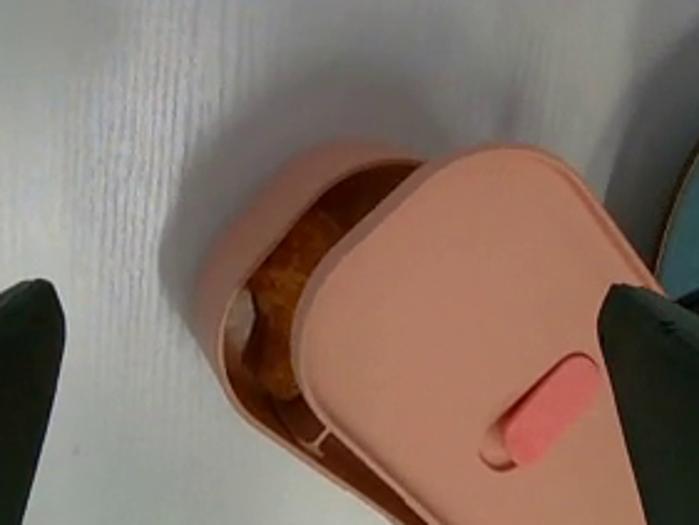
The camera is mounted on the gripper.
> So how far away from us is pixel 90,187 in this picture?
30.9 centimetres
> What distance is pixel 185,95 from the camera at?
31.0 centimetres
> Is the camera closer to pixel 685,160 than to pixel 516,289? Yes or no?
no
> please estimate depth for pixel 553,83
36.2 centimetres
